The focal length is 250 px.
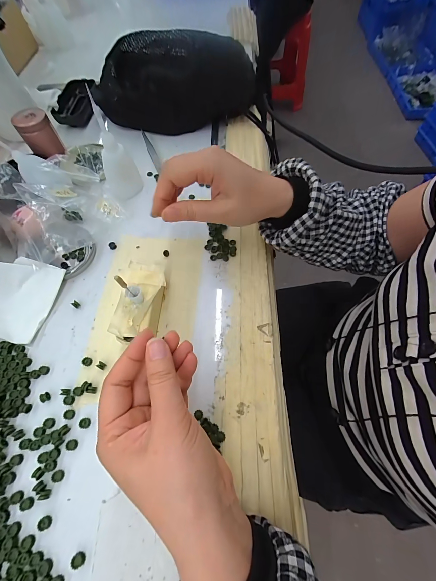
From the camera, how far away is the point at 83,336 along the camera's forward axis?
0.267m

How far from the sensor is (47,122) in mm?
347

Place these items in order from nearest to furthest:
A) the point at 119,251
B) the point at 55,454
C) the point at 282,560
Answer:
1. the point at 282,560
2. the point at 55,454
3. the point at 119,251

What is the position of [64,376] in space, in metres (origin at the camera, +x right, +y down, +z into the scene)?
(-0.153, 0.086, 0.249)

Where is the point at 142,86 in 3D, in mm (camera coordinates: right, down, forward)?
(-110, -300, 365)

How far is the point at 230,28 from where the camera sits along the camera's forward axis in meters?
0.552

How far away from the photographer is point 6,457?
8.53 inches

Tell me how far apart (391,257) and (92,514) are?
0.417 m

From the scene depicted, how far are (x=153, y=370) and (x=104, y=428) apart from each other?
4.6cm

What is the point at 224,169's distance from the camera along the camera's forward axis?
220mm

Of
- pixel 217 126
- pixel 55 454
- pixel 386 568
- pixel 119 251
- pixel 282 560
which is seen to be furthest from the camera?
pixel 386 568

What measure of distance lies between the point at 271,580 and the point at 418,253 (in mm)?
268

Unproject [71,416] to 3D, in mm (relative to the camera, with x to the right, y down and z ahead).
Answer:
(-135, 117, 231)

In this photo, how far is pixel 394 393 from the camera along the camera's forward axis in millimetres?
217

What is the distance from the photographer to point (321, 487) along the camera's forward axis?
361 mm

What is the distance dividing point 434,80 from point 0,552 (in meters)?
2.894

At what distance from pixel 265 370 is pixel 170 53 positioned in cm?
45.0

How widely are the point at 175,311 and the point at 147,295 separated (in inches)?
1.59

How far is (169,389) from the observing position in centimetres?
16.3

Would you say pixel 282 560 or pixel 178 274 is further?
pixel 178 274

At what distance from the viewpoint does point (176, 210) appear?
235 mm

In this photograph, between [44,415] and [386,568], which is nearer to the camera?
[44,415]
